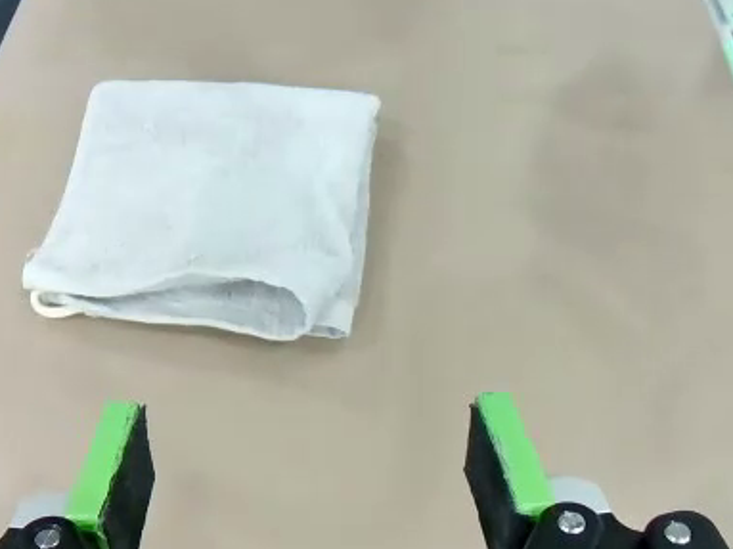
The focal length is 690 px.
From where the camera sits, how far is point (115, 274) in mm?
398

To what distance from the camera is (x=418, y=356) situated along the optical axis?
38.8 cm

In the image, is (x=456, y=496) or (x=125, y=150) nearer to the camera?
(x=456, y=496)

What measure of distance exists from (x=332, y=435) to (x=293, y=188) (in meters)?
0.155

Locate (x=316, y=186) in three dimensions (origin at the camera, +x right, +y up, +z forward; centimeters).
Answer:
(-3.1, 5.4, 42.7)

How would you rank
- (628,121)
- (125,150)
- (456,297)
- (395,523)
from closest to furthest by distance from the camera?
(395,523)
(456,297)
(125,150)
(628,121)

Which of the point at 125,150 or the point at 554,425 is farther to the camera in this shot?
the point at 125,150

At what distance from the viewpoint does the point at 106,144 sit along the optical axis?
0.435 meters

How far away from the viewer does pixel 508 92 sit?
1.553ft

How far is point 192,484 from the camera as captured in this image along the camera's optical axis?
35.0cm

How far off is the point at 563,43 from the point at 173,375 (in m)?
0.371

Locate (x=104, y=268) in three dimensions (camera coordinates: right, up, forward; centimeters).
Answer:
(-15.8, 0.2, 39.9)

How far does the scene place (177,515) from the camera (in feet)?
1.121

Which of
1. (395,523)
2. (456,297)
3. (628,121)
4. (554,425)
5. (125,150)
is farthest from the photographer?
(628,121)

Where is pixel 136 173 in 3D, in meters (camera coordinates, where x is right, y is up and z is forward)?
(-0.147, 0.065, 0.427)

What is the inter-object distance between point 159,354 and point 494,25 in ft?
1.124

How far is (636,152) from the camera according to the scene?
18.06 inches

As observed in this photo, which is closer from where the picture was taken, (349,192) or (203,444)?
(203,444)

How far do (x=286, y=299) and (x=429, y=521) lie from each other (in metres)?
0.149

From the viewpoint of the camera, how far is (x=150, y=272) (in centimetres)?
40.0

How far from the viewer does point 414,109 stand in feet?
1.516

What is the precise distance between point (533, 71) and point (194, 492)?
14.34 inches

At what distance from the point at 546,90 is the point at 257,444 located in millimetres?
313
